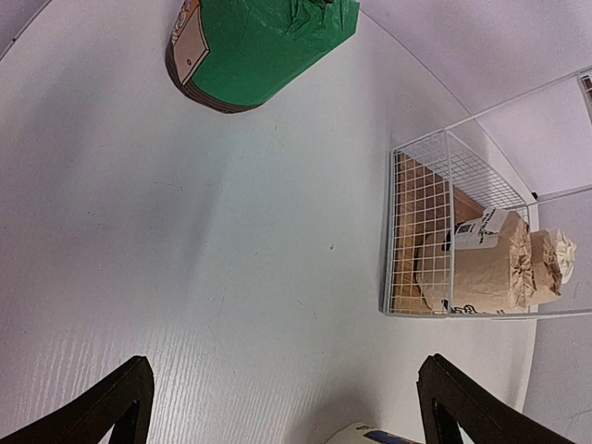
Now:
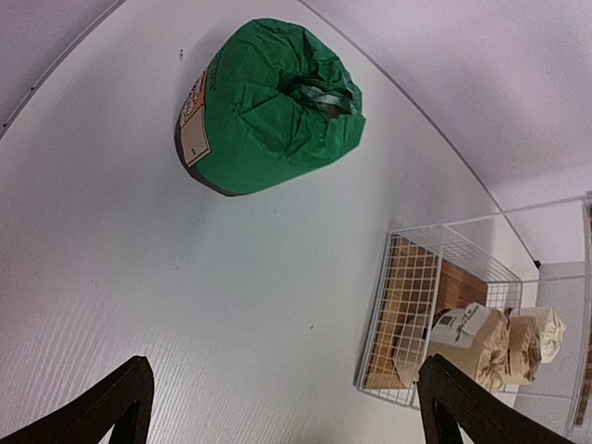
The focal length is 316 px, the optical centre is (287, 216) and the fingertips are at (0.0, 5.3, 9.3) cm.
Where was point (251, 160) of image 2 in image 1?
[253, 43]
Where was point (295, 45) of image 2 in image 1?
out of view
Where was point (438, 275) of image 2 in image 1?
[451, 187]
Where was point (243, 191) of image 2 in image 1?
[245, 99]
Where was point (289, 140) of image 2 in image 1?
[290, 20]
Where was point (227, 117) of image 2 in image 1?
[226, 2]
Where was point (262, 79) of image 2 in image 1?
out of view
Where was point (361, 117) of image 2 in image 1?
[354, 2]
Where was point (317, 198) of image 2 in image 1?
[316, 115]
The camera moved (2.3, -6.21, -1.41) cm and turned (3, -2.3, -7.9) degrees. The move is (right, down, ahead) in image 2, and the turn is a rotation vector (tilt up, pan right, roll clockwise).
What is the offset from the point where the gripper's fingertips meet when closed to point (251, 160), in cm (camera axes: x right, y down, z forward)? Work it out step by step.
Same point in image 1: (253, 43)
Lens distortion: too large to triangulate
Depth: about 19.3 cm
Right of the camera = (x - centre x) * depth / focal length = (251 - 287) * 19.3 / 316 = -2.2 cm
Down from the camera = (y - centre y) * depth / focal length = (160 - 216) * 19.3 / 316 = -3.4 cm
Offset = (right, down, depth) - fingertips = (-2.2, -3.4, 19.3) - (0.0, 5.3, 9.3) = (-2.2, -8.7, 10.0) cm
Is that point where the fingertips would close? no
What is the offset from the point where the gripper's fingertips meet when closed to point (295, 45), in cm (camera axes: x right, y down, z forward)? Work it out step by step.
Same point in image 1: out of view, so can't triangulate
Depth: about 18.9 cm
Right of the camera: about 0.5 cm
Down from the camera: about -11.4 cm
Offset = (right, down, depth) - fingertips = (0.5, -11.4, 18.9) - (0.0, 5.3, 9.3) = (0.5, -16.7, 9.6) cm
Is that point where the fingertips would close? no
